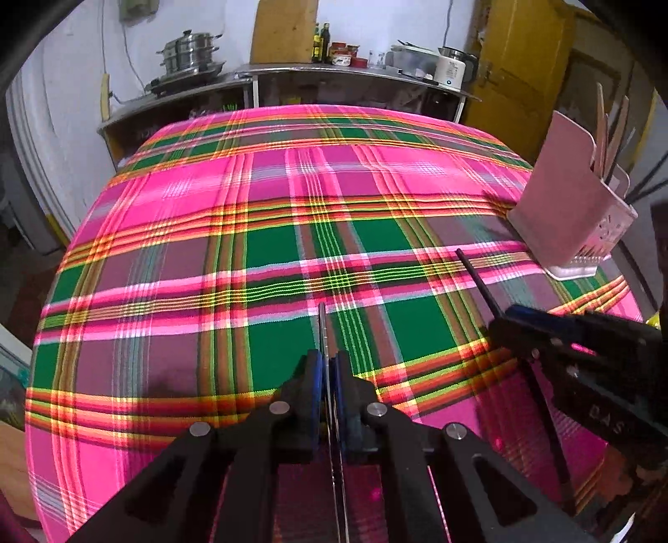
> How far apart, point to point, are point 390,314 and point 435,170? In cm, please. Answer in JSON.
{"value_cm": 20.7}
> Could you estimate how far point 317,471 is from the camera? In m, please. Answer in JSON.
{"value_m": 0.097}
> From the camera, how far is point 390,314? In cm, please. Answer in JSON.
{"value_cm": 14.7}
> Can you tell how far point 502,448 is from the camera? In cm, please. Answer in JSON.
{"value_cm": 10.1}
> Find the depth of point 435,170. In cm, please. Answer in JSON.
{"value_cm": 25.6}
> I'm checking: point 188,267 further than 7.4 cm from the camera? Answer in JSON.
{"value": true}
